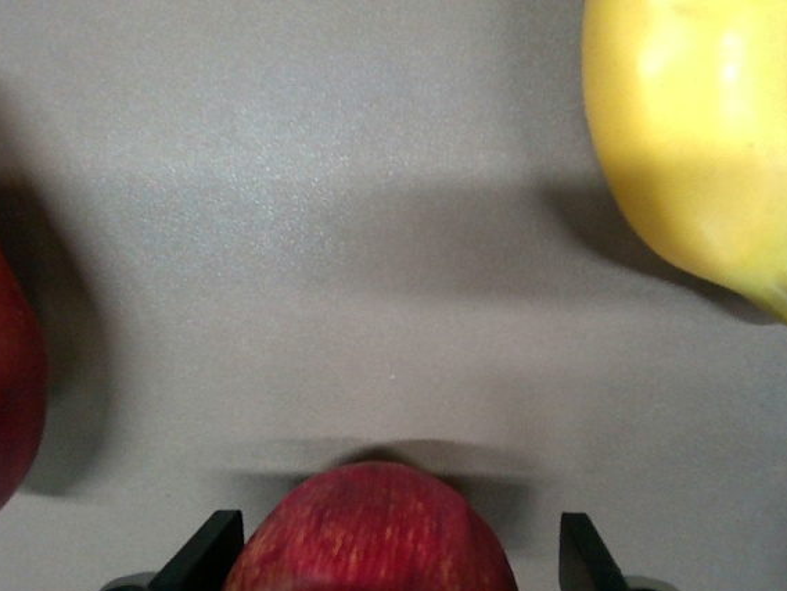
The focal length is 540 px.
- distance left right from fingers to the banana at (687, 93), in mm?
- 59 millimetres to the right to line up with the banana at (687, 93).
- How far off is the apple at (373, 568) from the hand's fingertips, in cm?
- Roughly 5.7 centimetres.
